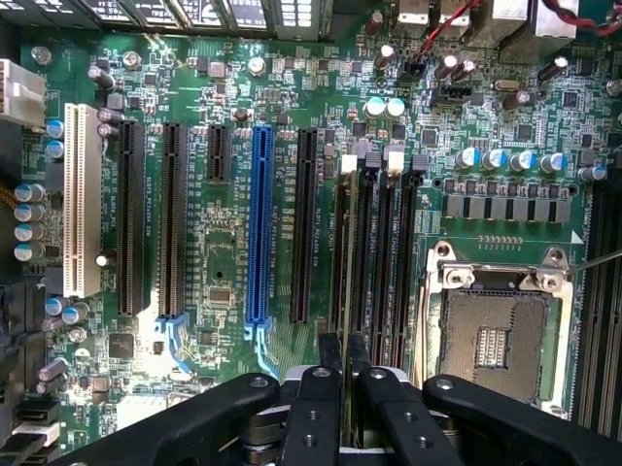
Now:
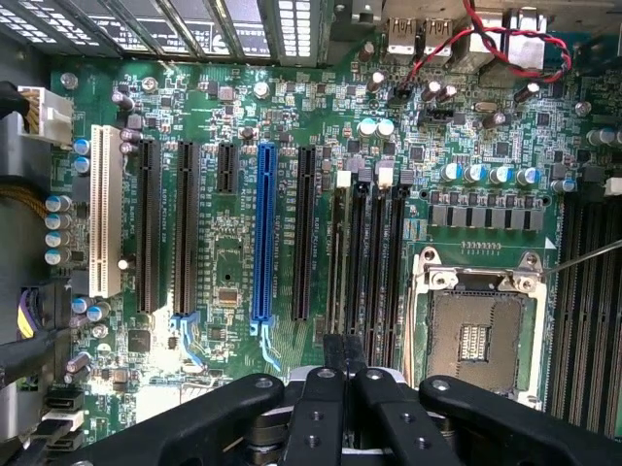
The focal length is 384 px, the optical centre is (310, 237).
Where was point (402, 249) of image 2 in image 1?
[413, 244]
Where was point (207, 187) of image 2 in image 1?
[196, 175]
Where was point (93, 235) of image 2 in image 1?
[68, 227]
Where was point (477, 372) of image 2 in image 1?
[495, 380]
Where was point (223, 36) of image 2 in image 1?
[214, 5]
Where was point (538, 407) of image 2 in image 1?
[564, 418]
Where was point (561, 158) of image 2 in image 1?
[589, 143]
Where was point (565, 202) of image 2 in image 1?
[593, 192]
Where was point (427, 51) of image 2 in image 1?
[442, 20]
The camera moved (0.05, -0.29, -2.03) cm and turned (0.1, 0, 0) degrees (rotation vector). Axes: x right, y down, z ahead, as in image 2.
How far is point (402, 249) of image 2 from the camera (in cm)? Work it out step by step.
Same point in image 1: (413, 244)
Lens distortion: small
Without the rotation = (413, 244) rotated by (-0.1, 0, 0) degrees = (413, 245)
Parallax in x = 413 - 402 = 11 px
Pixels from centre = 413 - 310 = 103 px
Depth = (focal length * move right - pixels from centre * move ahead) / parallax = (384 * 0.05 - 103 * (-2.03)) / 11 = (19.2 - (-209.09)) / 11 = 228.29 / 11 = 20.8 cm
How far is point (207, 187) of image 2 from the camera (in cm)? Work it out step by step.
Same point in image 1: (196, 175)
Lens distortion: small
Without the rotation = (196, 175) rotated by (-0.1, 0, 0) degrees = (196, 176)
Parallax in x = 196 - 207 = -11 px
Pixels from centre = 196 - 310 = -114 px
Depth = (focal length * move right - pixels from centre * move ahead) / parallax = (384 * 0.05 - (-114) * (-2.03)) / (-11) = (19.2 - 231.42) / (-11) = -212.22 / (-11) = 19.3 cm
